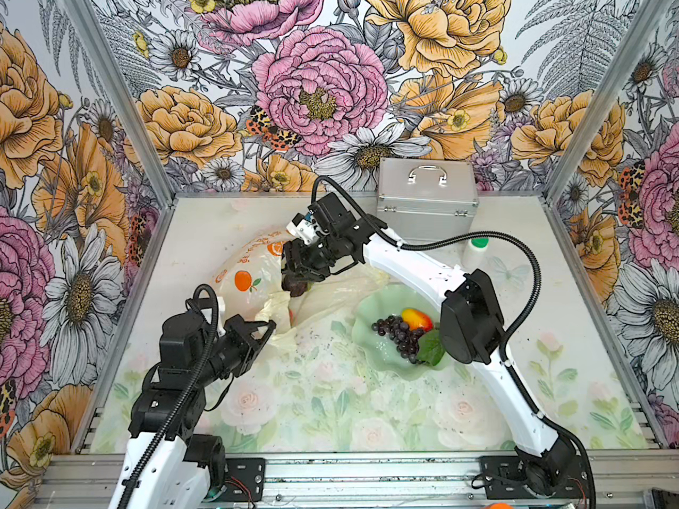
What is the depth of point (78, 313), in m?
0.86
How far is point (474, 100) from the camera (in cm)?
104.5
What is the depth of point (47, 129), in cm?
77.6
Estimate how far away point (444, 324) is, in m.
0.62
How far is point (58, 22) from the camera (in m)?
0.81
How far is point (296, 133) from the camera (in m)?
1.12
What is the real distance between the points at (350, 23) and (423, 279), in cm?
61.6
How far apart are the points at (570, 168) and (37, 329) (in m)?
1.36
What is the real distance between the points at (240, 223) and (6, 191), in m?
0.57
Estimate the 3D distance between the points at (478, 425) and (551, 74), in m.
0.84
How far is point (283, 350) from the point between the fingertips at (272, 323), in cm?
5.5
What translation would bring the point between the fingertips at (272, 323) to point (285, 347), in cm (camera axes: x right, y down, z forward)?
2.9, 3.8, -2.9
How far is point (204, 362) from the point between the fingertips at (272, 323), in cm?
16.5
